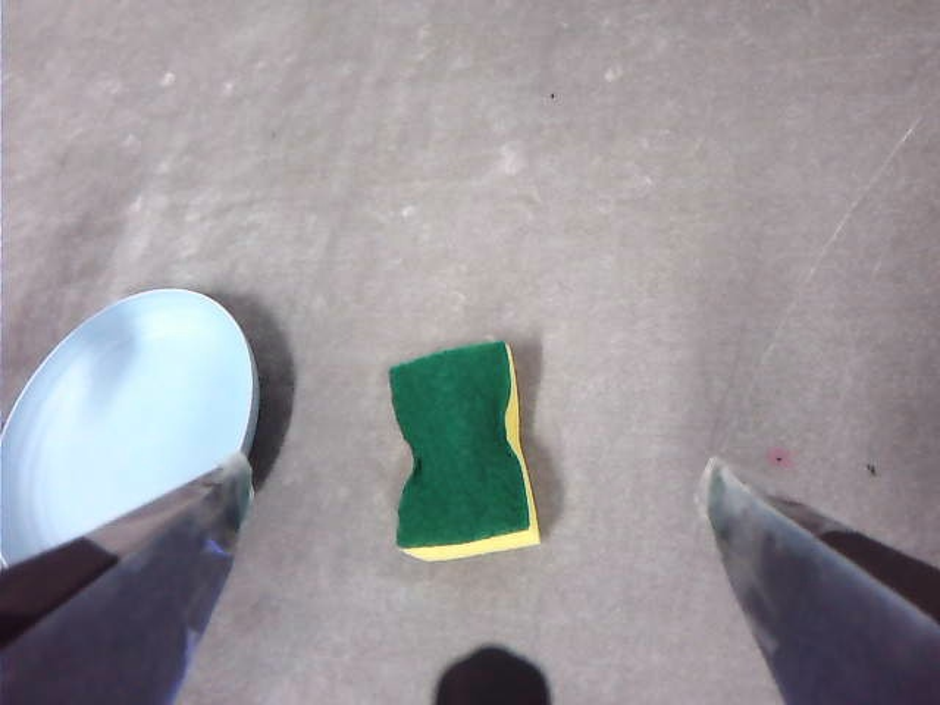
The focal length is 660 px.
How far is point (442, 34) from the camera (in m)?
0.504
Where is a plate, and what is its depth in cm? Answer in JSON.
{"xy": [141, 400], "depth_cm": 44.4}
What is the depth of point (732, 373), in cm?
32.9
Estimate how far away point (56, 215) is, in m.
0.572
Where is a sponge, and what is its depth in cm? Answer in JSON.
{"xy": [467, 505], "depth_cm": 31.2}
